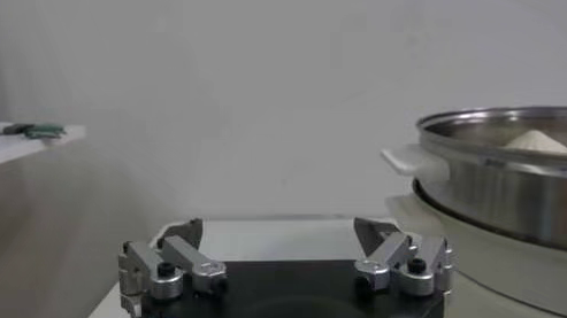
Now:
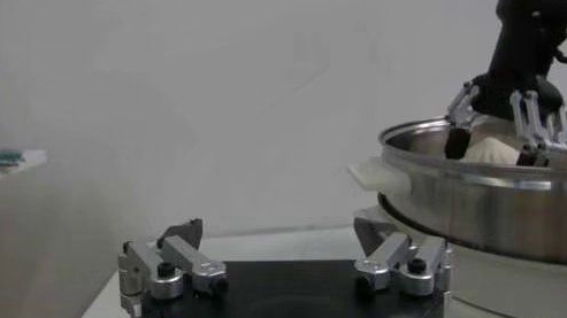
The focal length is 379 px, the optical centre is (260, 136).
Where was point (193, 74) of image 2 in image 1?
[229, 57]
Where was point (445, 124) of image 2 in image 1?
[488, 115]
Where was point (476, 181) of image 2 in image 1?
[520, 169]
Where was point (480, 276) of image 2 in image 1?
[518, 267]
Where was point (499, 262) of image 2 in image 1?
[540, 253]
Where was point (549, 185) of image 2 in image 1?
out of view
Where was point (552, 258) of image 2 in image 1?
out of view
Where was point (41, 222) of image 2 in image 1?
[78, 195]
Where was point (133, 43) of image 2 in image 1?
[172, 25]
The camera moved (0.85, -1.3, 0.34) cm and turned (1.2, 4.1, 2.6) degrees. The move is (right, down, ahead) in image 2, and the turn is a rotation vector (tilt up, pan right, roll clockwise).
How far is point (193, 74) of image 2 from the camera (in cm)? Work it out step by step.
Match in image 1: (229, 57)
Lens distortion: small
With the camera's turn undone = (229, 57) rotated by (-1.2, -4.1, -2.6) degrees = (198, 67)
Parallax in y = 67 − 74 = -7 px, too small to triangulate
Depth by eye ≈ 68.6 cm
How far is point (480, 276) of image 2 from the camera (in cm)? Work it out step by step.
Match in image 1: (518, 267)
Lens distortion: small
With the camera's turn undone = (518, 267) rotated by (-1.2, -4.1, -2.6) degrees = (487, 259)
Parallax in y = 259 − 276 = -17 px
Pixels from centre = 259 − 136 = 123 px
Depth = (focal length × move down − pixels from centre × move ahead) ÷ parallax = (379 × (-1.3) − 123 × 0.34) ÷ (-17) = (-492.7 − 41.82) ÷ (-17) = -534.52 ÷ (-17) = 31.4 cm
